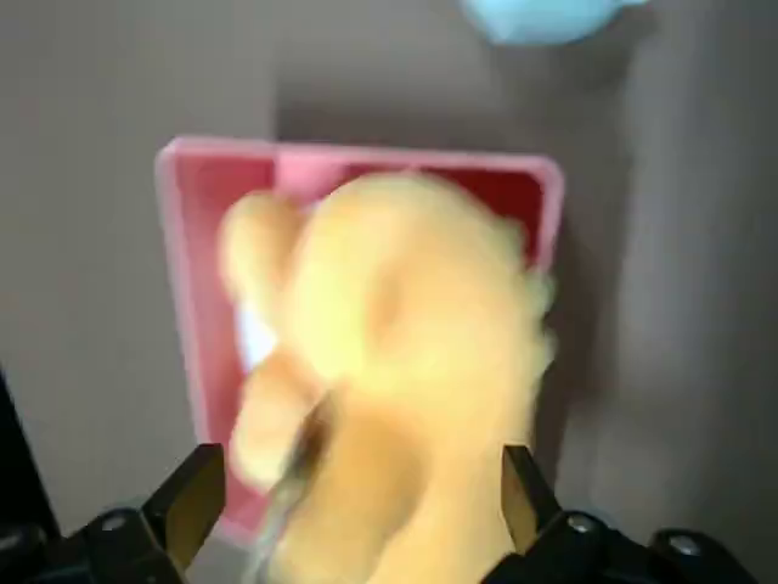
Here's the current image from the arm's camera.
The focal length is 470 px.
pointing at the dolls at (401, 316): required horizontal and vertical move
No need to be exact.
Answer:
right: 1cm, then up: 4cm
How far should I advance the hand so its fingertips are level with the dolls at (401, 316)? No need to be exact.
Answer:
6cm
